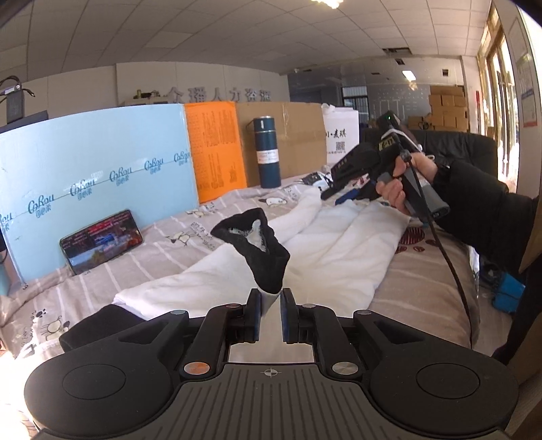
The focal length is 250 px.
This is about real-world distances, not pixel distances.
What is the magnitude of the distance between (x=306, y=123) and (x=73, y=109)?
374.2cm

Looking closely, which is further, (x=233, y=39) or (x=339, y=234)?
(x=233, y=39)

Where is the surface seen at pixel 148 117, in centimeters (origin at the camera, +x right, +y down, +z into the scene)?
(-25.9, -24.1, 44.3)

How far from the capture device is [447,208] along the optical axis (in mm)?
255

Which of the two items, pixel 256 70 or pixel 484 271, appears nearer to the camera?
pixel 484 271

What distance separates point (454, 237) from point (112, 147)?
1.923 ft

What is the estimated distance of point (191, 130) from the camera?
608mm

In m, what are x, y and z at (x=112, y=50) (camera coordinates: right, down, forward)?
(-2.230, -2.553, 2.303)

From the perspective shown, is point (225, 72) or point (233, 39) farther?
point (225, 72)

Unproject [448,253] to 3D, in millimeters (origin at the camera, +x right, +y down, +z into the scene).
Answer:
(220, 26, 260)

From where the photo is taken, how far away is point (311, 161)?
0.94 meters

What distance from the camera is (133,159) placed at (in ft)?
1.41

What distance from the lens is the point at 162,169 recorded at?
0.50 m

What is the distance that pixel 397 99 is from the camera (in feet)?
16.43

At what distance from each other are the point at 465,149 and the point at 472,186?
172.6 cm

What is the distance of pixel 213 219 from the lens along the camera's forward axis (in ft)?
1.43

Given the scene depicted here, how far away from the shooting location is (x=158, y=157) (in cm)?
48.5

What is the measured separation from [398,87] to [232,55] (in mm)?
3970

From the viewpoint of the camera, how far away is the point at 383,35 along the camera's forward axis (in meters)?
2.93

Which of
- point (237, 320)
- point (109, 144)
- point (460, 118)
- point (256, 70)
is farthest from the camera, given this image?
point (256, 70)

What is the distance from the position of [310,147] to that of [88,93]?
3.82 metres

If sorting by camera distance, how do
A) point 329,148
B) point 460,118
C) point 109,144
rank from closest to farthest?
point 109,144, point 329,148, point 460,118

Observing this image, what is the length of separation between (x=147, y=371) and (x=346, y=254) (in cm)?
26.0
